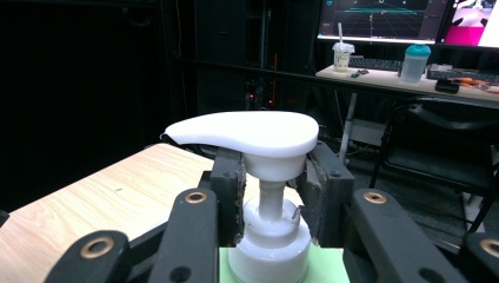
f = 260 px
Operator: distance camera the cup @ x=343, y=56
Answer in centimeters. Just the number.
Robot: 122.8
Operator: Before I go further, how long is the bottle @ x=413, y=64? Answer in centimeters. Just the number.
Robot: 14.5
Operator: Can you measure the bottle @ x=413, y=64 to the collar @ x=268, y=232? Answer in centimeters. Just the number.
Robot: 118.9
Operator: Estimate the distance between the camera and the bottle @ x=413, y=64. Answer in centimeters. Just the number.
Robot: 103.5
